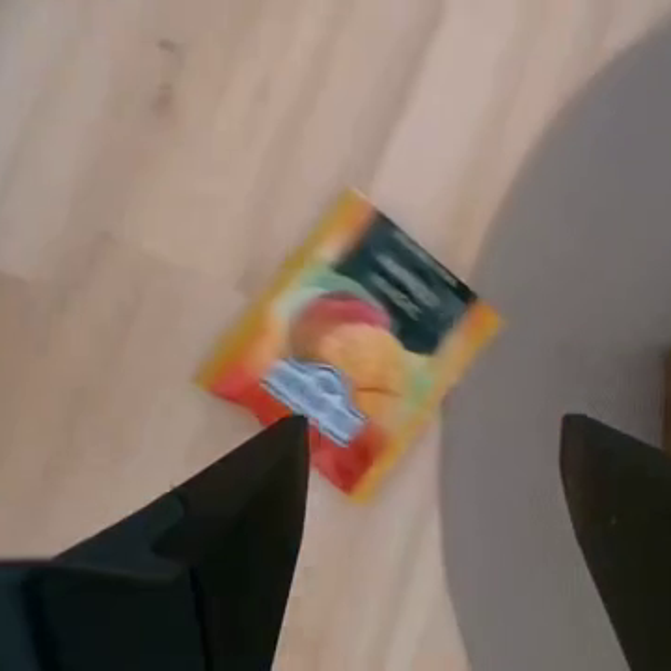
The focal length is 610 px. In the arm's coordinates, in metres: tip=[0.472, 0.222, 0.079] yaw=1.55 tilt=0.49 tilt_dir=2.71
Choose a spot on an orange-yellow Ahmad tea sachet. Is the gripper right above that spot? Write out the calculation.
Orange-yellow Ahmad tea sachet: pixel (347, 351)
Going straight down, the gripper lands at: (365, 426)
Offset right in the image: about -0.006 m
Offset up in the image: about 0.023 m
Image right, in the arm's axes = (cos(yaw), sin(yaw)) = (cos(1.55), sin(1.55)) = (0.021, 1.000)
Image up, in the arm's axes = (-sin(yaw), cos(yaw)) = (-1.000, 0.021)
Move = offset right * image right + offset up * image up = -0.006 * (0.021, 1.000) + 0.023 * (-1.000, 0.021) = (-0.023, -0.006) m
Goal = tip + move = (0.472, 0.222) + (-0.023, -0.006) = (0.449, 0.216) m
Distance to move = sqrt((-0.023)^2 + (-0.006)^2) = 0.024 m
Lined up (within 0.02 m)? 0.024 >= 0.02, so no
